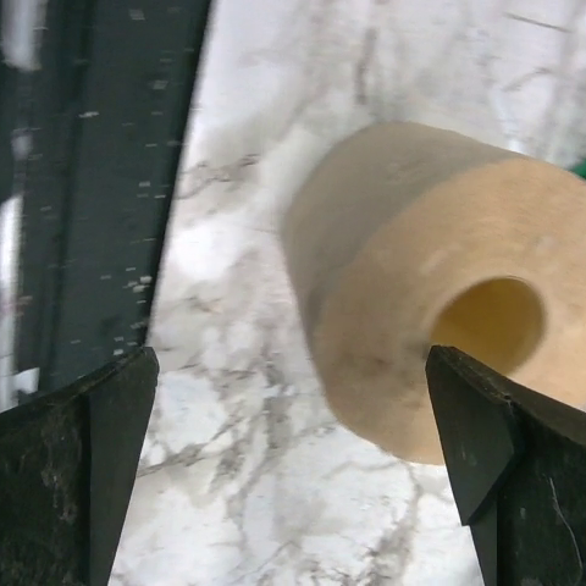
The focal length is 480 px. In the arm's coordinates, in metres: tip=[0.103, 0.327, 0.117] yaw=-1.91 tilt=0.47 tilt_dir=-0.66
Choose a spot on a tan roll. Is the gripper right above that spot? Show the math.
Tan roll: at (429, 237)
Going straight down, the gripper lands at: (263, 246)
Error right in the picture ≈ 0.039 m
Error up in the picture ≈ 0.037 m
Picture right, in the arm's axes = (cos(yaw), sin(yaw)) = (cos(-1.91), sin(-1.91)) = (-0.333, -0.943)
Picture up, in the arm's axes = (-sin(yaw), cos(yaw)) = (0.943, -0.333)
Move = error right * picture right + error up * picture up = 0.039 * (-0.333, -0.943) + 0.037 * (0.943, -0.333) = (0.022, -0.049) m
Target = tip + move = (0.103, 0.327) + (0.022, -0.049) = (0.125, 0.278) m
Length of the move = sqrt(0.022^2 + (-0.049)^2) = 0.054 m
Lined up (within 0.02 m)? 0.054 >= 0.02, so no
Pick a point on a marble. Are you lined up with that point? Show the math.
Marble: at (258, 491)
Going straight down, the gripper lands at: (263, 246)
Error right in the picture ≈ -0.009 m
Error up in the picture ≈ -0.169 m
Picture right, in the arm's axes = (cos(yaw), sin(yaw)) = (cos(-1.91), sin(-1.91)) = (-0.333, -0.943)
Picture up, in the arm's axes = (-sin(yaw), cos(yaw)) = (0.943, -0.333)
Move = error right * picture right + error up * picture up = -0.009 * (-0.333, -0.943) + (-0.169) * (0.943, -0.333) = (-0.156, 0.065) m
Target = tip + move = (0.103, 0.327) + (-0.156, 0.065) = (-0.053, 0.392) m
Length of the move = sqrt((-0.156)^2 + 0.065^2) = 0.169 m
Lined up (within 0.02 m)? 0.169 >= 0.02, so no
